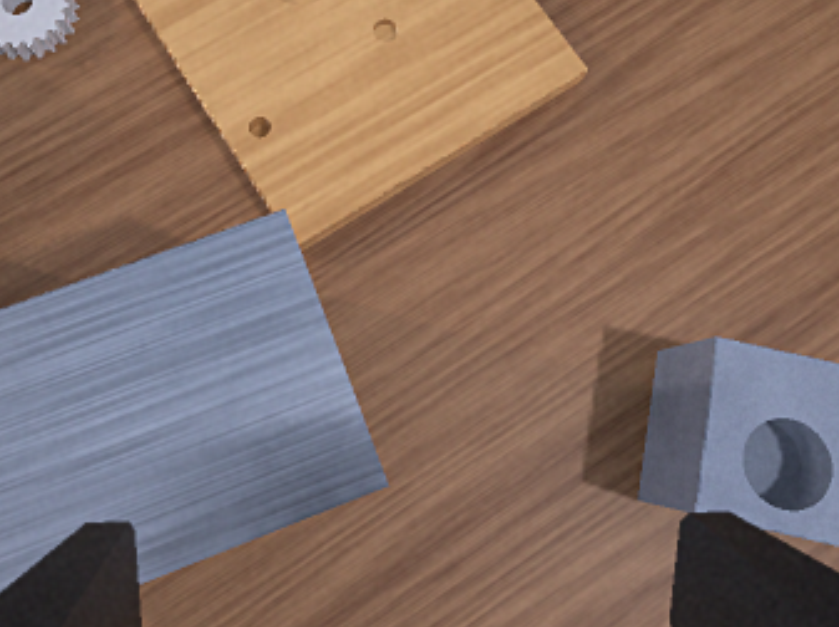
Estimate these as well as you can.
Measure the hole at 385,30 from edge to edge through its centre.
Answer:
Roughly 9 mm
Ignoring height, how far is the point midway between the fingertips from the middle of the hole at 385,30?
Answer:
Roughly 162 mm
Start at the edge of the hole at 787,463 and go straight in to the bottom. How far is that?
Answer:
Roughly 13 mm
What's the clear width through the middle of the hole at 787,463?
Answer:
Roughly 26 mm
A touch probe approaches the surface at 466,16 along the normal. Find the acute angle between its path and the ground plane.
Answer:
Roughly 90 deg
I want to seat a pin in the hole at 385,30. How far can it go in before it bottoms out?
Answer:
Roughly 3 mm
